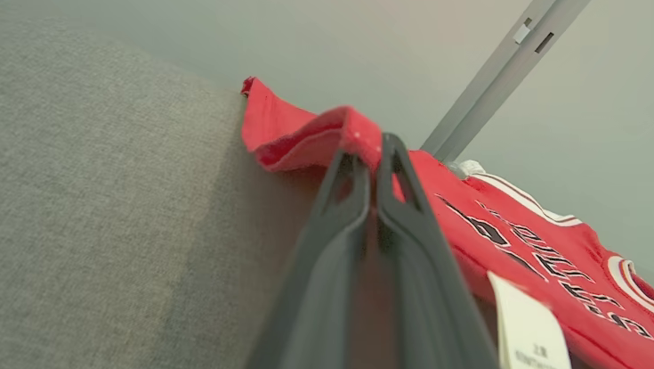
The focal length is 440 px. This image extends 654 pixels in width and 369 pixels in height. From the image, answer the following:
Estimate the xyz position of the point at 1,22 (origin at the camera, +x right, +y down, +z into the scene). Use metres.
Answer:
(-0.203, -0.100, 0.263)

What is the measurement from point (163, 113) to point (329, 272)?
0.225 m

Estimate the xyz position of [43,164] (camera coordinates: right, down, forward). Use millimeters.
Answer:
(-128, -9, 201)

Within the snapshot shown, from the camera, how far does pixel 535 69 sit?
0.624 meters

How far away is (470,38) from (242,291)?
52.1 cm

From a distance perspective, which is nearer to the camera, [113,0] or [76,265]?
[76,265]

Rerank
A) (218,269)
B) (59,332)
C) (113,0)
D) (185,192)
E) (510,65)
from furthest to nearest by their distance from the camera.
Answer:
(510,65), (113,0), (185,192), (218,269), (59,332)

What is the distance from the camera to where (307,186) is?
279 mm

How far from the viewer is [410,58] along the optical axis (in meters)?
0.606

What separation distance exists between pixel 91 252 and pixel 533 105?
0.657m

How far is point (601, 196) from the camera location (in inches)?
30.71

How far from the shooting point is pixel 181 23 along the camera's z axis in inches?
22.52

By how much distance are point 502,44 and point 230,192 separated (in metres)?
0.510

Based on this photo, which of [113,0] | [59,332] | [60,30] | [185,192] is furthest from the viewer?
[113,0]

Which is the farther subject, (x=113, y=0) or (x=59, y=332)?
(x=113, y=0)

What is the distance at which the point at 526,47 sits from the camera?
0.601 metres

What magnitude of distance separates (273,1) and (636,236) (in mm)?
827

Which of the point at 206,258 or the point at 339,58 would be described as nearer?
the point at 206,258

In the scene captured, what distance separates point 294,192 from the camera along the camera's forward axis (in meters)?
0.267

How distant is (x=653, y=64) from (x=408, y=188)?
73.9cm

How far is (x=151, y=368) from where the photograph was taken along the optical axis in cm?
16.5

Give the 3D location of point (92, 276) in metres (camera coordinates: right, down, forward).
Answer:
(-0.090, 0.035, 0.177)

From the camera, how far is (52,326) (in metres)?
0.159
